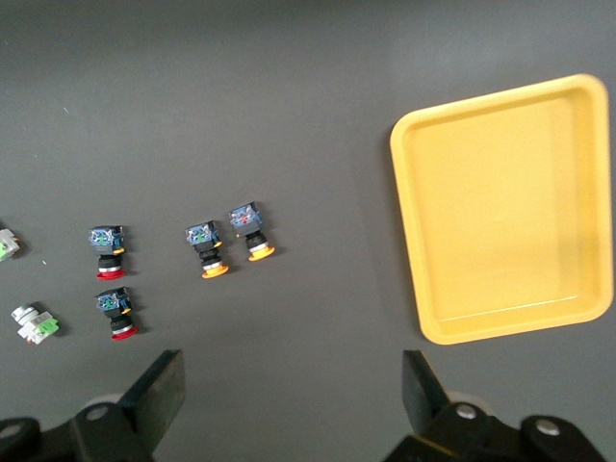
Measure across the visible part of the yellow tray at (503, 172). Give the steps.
Physical size ≈ 33.3 cm
Edges: (494, 94), (534, 329)
Size in pixels = sqrt((534 - 494)^2 + (329 - 94)^2) = 238 px
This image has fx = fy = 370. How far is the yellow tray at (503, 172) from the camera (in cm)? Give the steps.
Distance from the camera = focal length * physical size / size in pixels = 370 * 33.3 / 238 = 51.8 cm
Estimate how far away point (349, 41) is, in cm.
47.3
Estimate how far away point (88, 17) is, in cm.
48.5
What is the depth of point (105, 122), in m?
0.519
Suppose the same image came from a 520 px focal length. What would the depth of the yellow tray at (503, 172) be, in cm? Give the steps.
Distance from the camera = focal length * physical size / size in pixels = 520 * 33.3 / 238 = 72.8 cm
